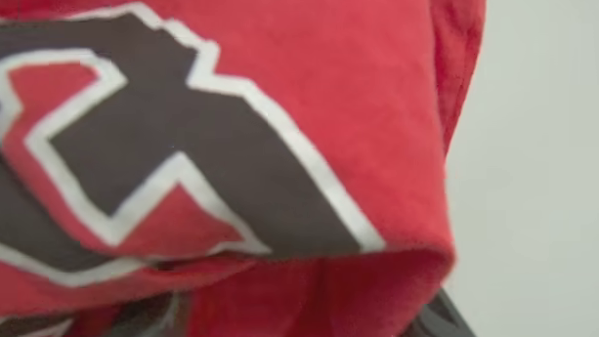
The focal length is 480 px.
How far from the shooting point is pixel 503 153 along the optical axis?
62.6 cm

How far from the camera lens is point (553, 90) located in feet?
1.928

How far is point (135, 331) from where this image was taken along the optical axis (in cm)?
8.0

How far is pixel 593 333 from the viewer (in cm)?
54.1

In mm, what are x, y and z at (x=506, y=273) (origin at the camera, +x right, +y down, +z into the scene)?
(271, 138, 615)

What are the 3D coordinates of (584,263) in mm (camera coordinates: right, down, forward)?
(338, 112, 553)

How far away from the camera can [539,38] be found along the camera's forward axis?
23.61 inches

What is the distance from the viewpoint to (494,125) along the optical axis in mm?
635

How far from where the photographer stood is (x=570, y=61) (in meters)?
0.576

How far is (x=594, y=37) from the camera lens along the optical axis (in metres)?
0.558

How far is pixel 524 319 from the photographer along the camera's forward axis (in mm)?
598
